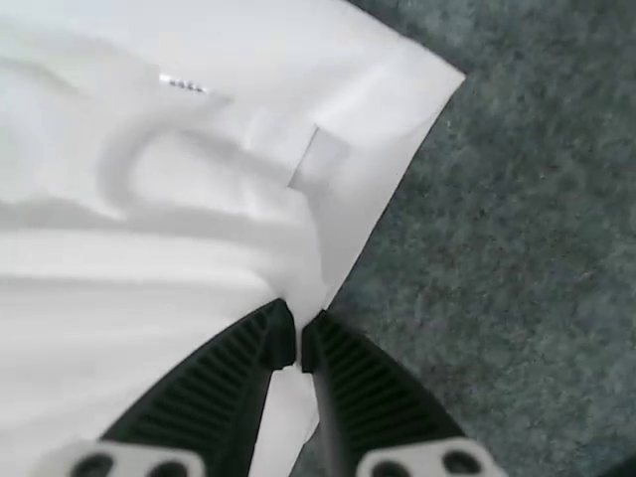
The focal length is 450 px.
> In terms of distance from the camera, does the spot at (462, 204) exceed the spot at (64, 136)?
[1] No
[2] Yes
[2] Yes
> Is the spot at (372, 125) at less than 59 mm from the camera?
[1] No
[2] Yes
[1] No
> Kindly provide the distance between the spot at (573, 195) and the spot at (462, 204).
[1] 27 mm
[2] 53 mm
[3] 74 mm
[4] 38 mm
[4] 38 mm
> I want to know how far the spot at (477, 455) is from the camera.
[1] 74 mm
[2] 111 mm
[1] 74 mm
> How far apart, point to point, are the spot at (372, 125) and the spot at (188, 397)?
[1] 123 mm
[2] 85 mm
[2] 85 mm
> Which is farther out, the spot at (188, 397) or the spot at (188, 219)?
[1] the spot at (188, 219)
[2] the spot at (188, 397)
[1] the spot at (188, 219)
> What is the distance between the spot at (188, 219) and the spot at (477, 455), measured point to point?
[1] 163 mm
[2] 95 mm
[2] 95 mm
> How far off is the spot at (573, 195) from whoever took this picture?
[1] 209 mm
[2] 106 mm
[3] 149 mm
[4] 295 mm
[3] 149 mm
